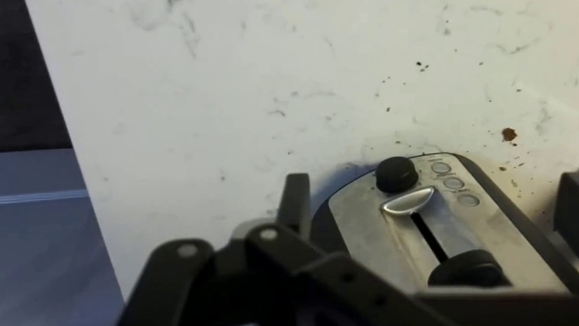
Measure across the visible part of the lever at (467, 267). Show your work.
Actual size ≈ 3.3 cm
Endpoints: (435, 267), (502, 269)
Size in the image = √((502 - 435)² + (269 - 267)²) = 67 px
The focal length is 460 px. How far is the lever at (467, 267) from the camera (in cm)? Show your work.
Depth = focal length · actual size / size in the image = 460 · 3.3 / 67 = 22.7 cm
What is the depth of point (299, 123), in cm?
32.2
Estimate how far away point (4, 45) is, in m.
1.05
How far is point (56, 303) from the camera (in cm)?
72.8
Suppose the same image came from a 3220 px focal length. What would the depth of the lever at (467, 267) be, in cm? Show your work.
Depth = focal length · actual size / size in the image = 3220 · 3.3 / 67 = 158.6 cm
